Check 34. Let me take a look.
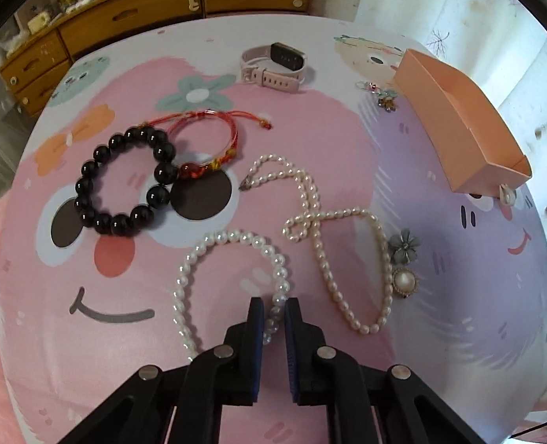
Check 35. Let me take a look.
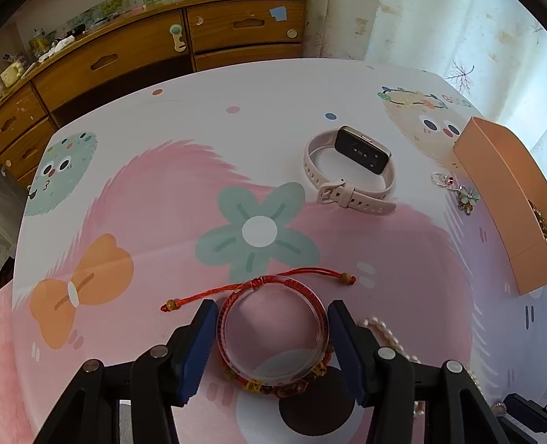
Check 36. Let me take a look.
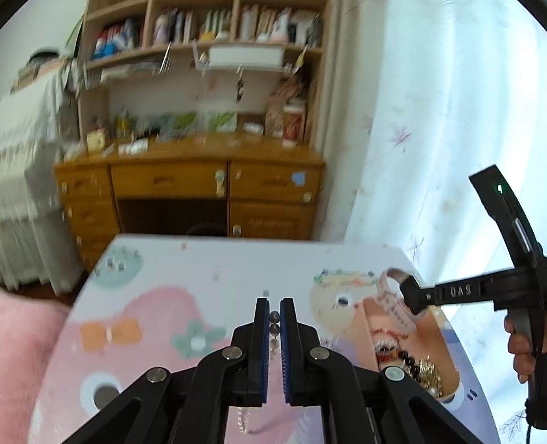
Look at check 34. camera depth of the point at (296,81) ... 183 mm
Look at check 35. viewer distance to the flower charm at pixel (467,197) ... 157 mm
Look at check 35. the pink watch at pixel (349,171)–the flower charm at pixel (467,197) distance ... 110 mm
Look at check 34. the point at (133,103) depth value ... 186 mm
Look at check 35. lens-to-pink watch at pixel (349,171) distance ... 173 mm
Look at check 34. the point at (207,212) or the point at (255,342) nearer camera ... The point at (255,342)
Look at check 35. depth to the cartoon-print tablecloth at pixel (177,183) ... 164 mm
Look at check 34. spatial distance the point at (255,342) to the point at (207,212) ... 89 mm
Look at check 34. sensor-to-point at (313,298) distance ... 130 mm
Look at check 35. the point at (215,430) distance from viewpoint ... 89 mm
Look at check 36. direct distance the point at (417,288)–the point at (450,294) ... 78 mm
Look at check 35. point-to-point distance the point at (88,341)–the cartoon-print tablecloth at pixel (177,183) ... 126 mm
